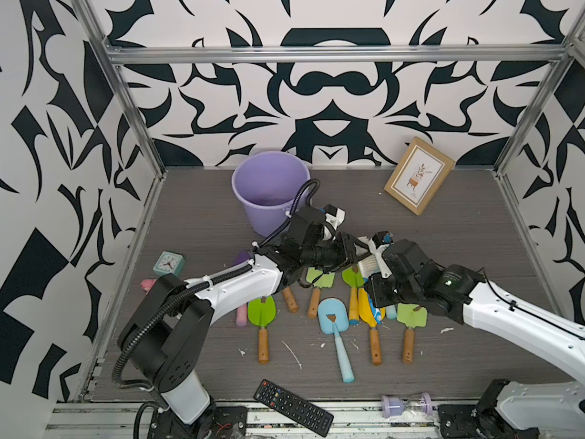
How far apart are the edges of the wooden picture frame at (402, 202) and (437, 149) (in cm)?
18.8
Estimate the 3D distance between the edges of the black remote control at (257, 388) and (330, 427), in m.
0.175
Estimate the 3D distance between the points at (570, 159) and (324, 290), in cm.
73.3
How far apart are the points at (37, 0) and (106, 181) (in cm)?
42.9
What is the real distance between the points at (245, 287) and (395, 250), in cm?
25.8
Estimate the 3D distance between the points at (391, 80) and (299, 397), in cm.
84.8
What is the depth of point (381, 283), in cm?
72.1
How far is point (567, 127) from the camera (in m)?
0.946
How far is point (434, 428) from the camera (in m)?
0.767
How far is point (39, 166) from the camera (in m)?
0.735
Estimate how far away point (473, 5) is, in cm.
87.0
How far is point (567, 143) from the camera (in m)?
0.959
